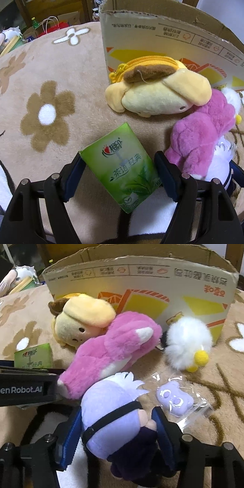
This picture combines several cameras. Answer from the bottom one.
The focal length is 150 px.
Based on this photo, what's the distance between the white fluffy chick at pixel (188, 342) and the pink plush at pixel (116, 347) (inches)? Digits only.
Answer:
2.8
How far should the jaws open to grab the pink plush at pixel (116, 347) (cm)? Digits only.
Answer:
4.0
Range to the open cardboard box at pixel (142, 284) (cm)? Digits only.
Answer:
13.6
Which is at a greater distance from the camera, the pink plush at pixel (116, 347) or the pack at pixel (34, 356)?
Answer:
pack
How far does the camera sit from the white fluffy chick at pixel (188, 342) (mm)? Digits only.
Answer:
133
